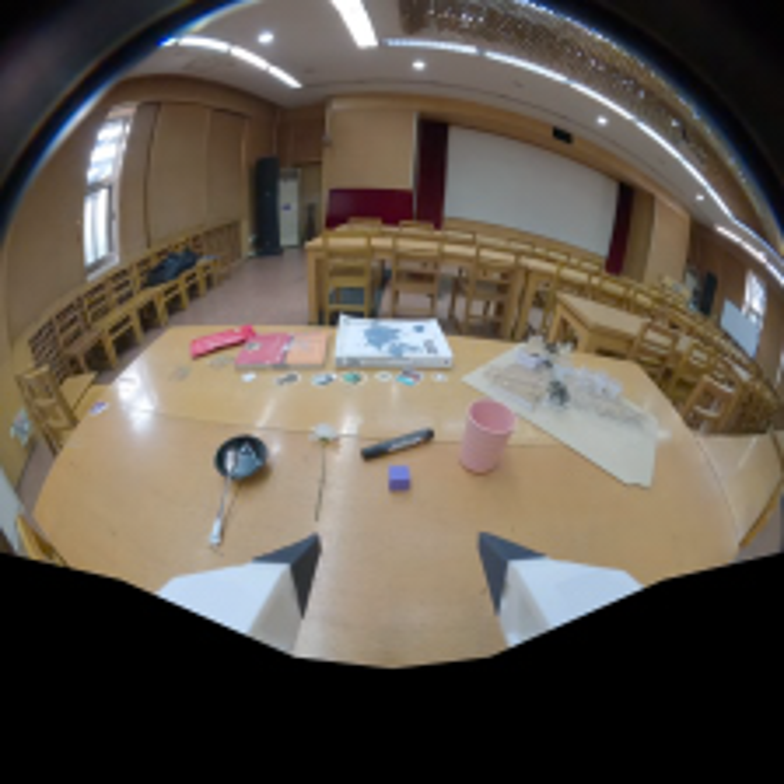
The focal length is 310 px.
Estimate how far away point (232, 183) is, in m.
3.723
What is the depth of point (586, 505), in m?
0.431
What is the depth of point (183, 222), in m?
2.928
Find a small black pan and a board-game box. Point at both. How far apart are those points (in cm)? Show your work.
Small black pan: at (239, 463), depth ≈ 44.9 cm
Board-game box: at (393, 341), depth ≈ 78.6 cm
Offset in the image plane ≈ 35.7 cm
Depth offset = 78.6 − 44.9 = 33.7 cm
Total distance = √(offset in the image plane² + depth offset²) = √(35.7² + 33.7²) = 49.1 cm
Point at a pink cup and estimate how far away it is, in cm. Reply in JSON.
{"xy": [488, 435], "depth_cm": 43.4}
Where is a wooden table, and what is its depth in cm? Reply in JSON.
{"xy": [159, 474], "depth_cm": 41.5}
